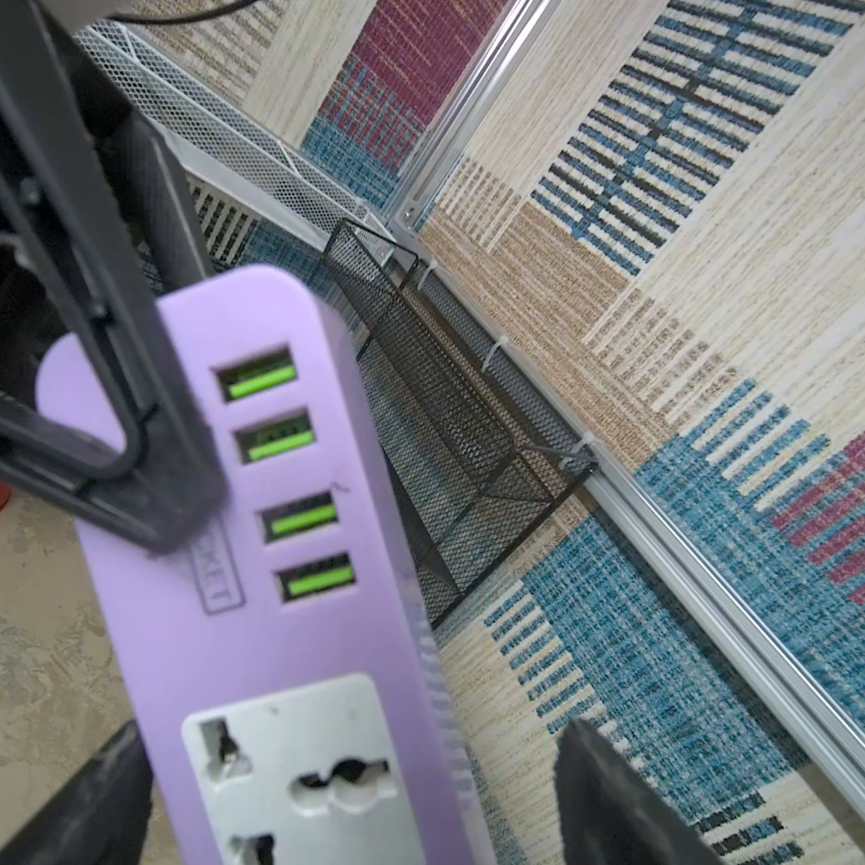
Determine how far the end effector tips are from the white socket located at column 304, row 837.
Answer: About 0.016 m from the white socket located at column 304, row 837.
